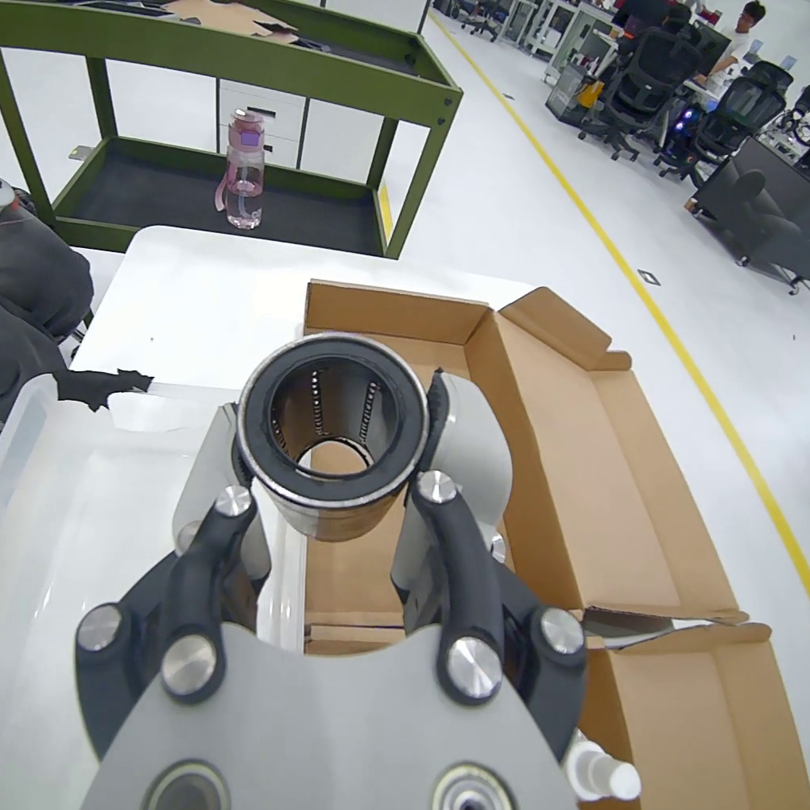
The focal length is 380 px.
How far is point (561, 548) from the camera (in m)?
0.295
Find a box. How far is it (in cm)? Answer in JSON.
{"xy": [568, 478], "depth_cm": 34.3}
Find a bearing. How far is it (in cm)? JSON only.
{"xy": [335, 509], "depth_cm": 9.8}
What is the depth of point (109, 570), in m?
0.289
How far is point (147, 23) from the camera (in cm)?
44.0
